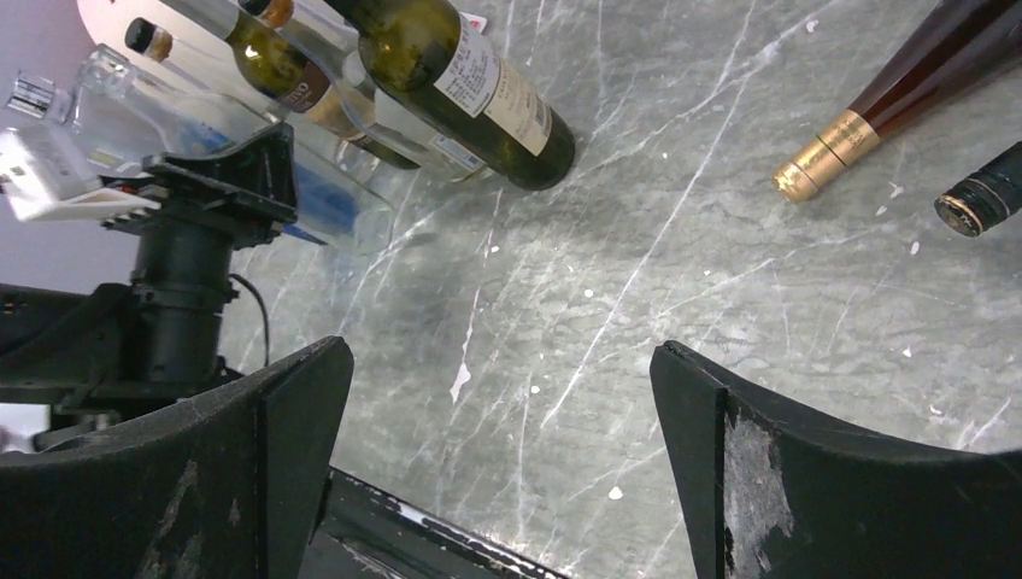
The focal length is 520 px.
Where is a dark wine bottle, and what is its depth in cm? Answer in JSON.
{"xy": [434, 65], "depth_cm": 33.4}
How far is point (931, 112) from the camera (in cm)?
34.0
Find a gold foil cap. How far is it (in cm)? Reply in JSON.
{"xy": [850, 139], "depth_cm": 32.9}
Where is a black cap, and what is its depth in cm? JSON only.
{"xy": [140, 33], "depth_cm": 43.7}
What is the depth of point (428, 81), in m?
0.340
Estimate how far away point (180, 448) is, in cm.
7.6
